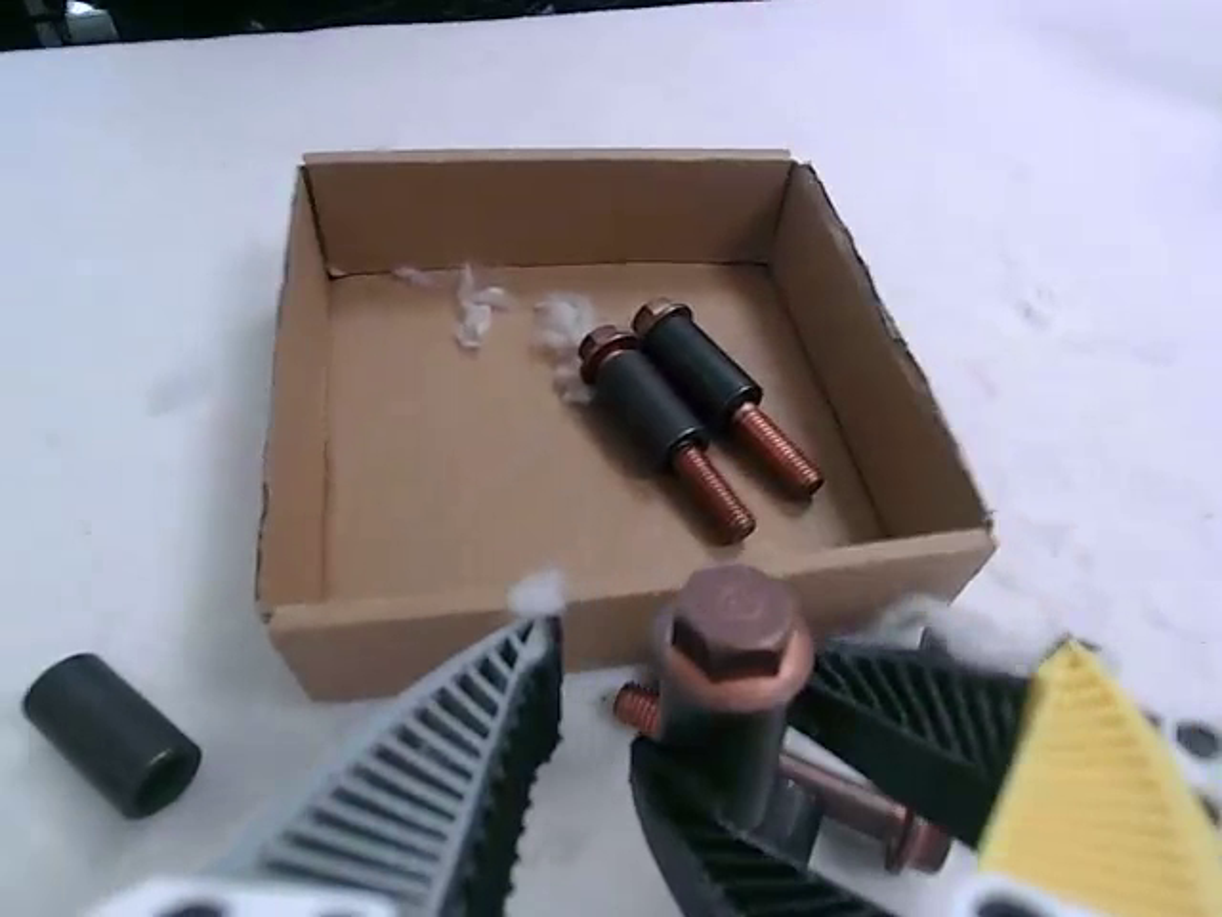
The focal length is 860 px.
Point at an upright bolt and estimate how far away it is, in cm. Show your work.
Position in the image: (736, 640)
Opposite edges: (658, 668), (786, 709)
Apparent span = √((786 - 658)² + (709 - 668)²) = 134 px
True span ≈ 1.7 cm
Distance from the camera = focal length · true span / apparent span = 860 · 1.7 / 134 = 10.9 cm
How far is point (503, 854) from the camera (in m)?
0.09
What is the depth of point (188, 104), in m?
0.37
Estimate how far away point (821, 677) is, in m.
0.13
